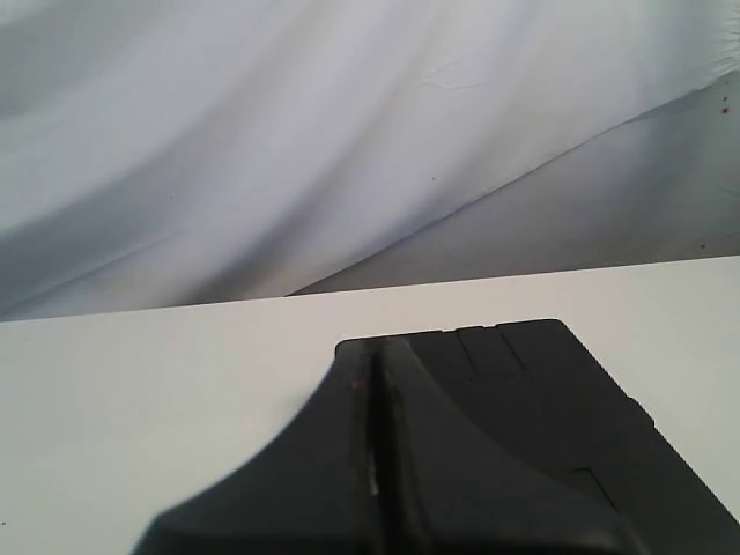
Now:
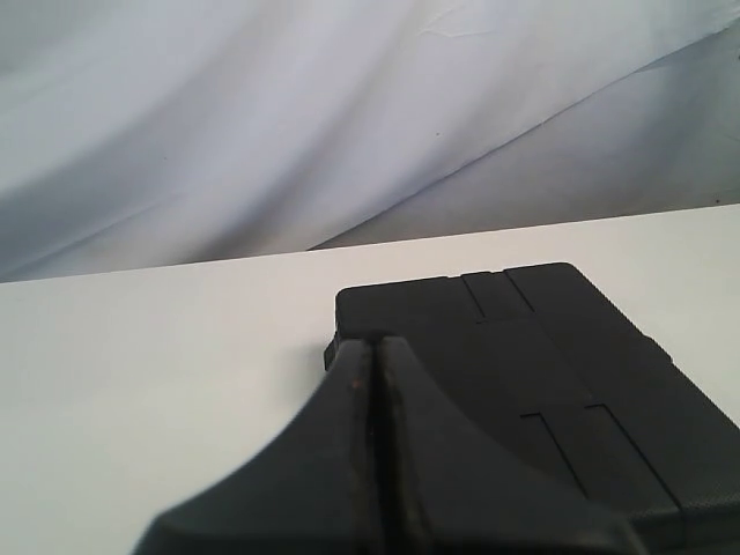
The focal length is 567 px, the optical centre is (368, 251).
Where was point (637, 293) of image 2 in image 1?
[624, 347]
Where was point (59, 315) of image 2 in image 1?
[62, 357]
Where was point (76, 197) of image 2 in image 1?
[79, 234]
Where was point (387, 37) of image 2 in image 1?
[386, 87]
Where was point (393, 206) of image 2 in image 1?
[389, 247]
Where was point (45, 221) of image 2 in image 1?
[48, 257]
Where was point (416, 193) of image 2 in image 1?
[412, 235]
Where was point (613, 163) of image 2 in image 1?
[603, 209]
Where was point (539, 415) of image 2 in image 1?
hidden
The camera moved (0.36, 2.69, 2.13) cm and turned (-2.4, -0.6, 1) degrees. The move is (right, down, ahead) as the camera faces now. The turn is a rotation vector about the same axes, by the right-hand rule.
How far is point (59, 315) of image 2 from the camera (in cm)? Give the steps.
In image 1: (62, 357)
Lens distortion: small
With the camera's turn undone = (62, 357) rotated by (2.4, 0.6, -1) degrees = (73, 337)
Shift in y = 337 - 315 = 22 px
Pixels from centre = 337 - 251 = 86 px
Depth = (focal length * move down - pixels from centre * move ahead) / shift = (567 * 2.69 - 86 * 2.13) / 22 = (1525.23 - 183.18) / 22 = 1342.05 / 22 = 61.0 cm
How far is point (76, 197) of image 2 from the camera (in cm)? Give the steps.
In image 1: (79, 234)
Lens distortion: small
With the camera's turn undone = (79, 234) rotated by (2.4, 0.6, -1) degrees = (85, 215)
Shift in y = 215 - 197 = 18 px
Pixels from centre = 215 - 251 = -36 px
Depth = (focal length * move down - pixels from centre * move ahead) / shift = (567 * 2.69 - (-36) * 2.13) / 18 = (1525.23 - (-76.68)) / 18 = 1601.91 / 18 = 89.0 cm
